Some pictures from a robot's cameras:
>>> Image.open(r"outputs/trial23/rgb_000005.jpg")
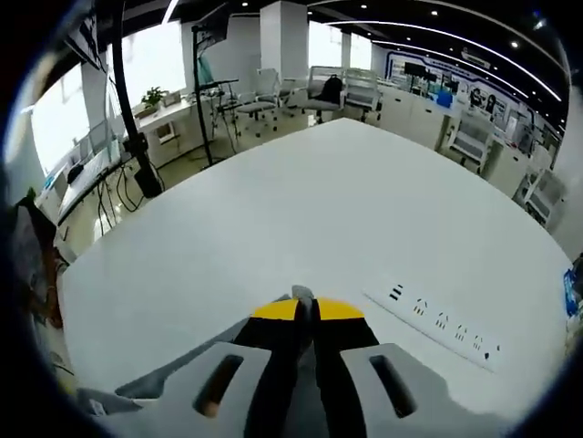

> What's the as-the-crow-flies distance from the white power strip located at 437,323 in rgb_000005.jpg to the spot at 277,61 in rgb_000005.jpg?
423.7 cm
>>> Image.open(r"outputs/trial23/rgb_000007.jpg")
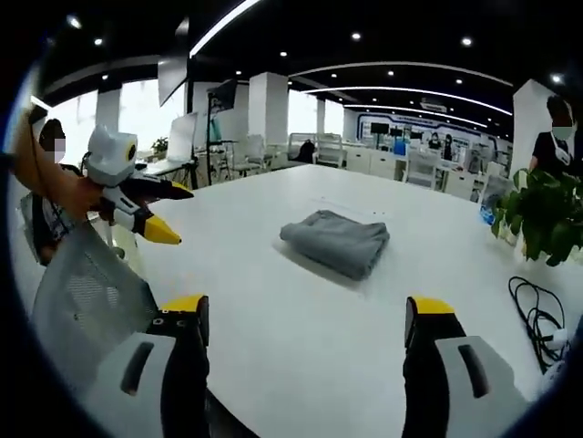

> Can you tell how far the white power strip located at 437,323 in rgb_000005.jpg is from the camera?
17.7 cm
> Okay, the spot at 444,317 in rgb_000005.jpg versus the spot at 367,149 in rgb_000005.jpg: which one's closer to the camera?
The spot at 444,317 in rgb_000005.jpg
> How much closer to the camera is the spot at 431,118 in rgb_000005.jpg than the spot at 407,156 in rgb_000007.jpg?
76.7 cm
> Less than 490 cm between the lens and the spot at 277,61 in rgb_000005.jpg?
Yes
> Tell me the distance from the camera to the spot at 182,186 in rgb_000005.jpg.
39.8 cm
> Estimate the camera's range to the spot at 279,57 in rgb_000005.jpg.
286.4 cm
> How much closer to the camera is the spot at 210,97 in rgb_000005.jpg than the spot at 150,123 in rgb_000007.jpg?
140.1 cm
